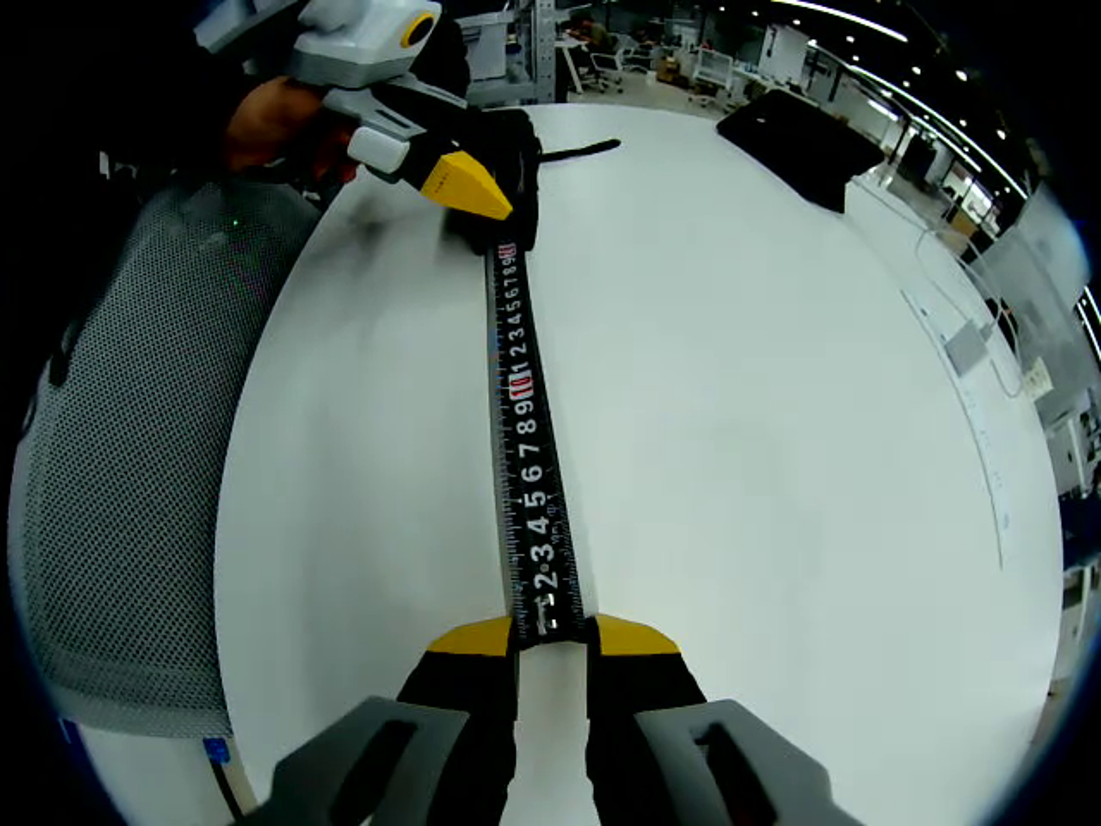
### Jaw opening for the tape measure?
About 23 millimeters

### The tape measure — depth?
About 122 millimeters

